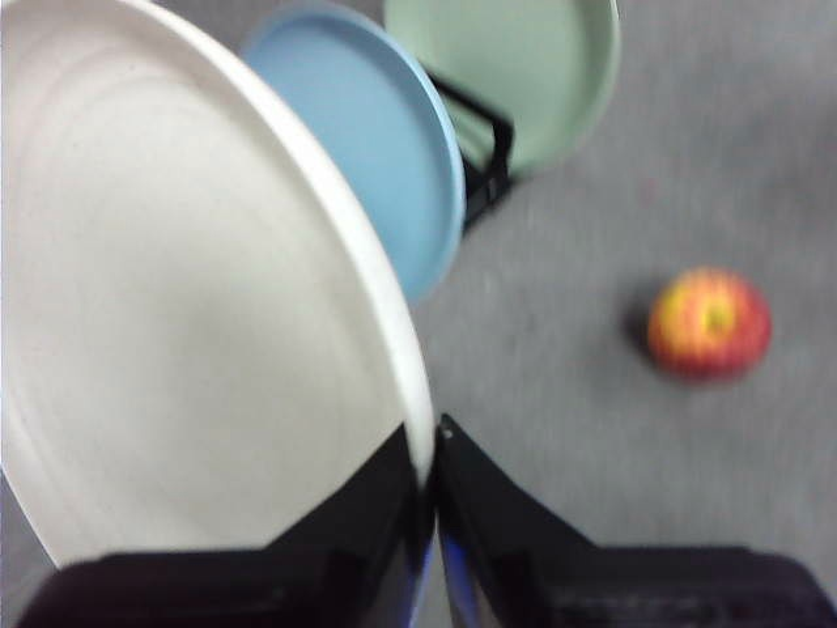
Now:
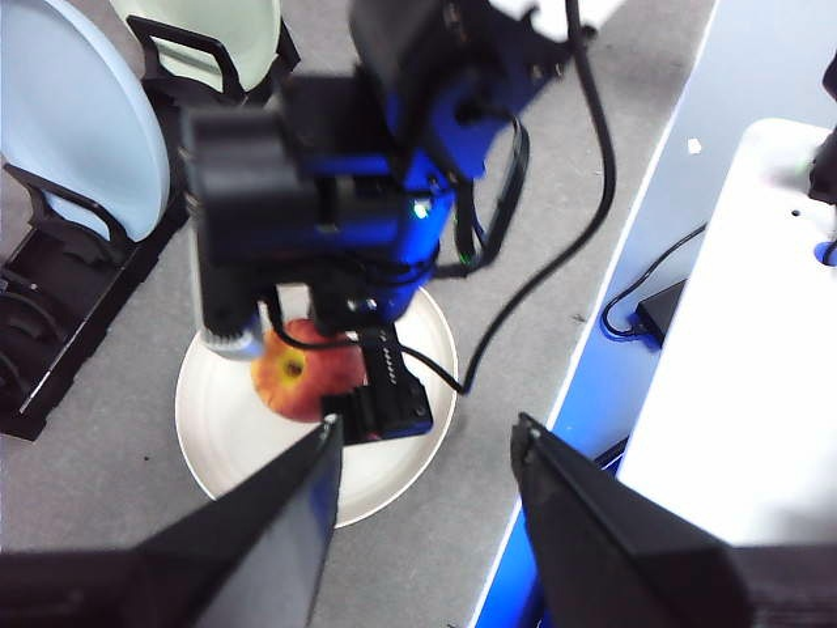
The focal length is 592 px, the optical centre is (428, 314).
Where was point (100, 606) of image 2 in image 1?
on the gripper
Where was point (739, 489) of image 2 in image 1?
out of view
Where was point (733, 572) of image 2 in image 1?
on the gripper
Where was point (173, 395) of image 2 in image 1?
hidden
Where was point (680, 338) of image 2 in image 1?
out of view
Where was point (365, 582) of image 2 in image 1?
out of view
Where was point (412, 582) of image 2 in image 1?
out of view
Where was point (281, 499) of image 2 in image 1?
on the gripper
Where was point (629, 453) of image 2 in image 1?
out of view
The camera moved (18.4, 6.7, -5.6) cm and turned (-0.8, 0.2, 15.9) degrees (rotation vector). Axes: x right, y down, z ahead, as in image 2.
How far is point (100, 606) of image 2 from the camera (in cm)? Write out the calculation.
Same point in image 1: it moves with the camera, so can't triangulate
Depth ≈ 5.2 cm
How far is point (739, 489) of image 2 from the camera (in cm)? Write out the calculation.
Same point in image 1: out of view, so can't triangulate
Depth ≈ 36.8 cm
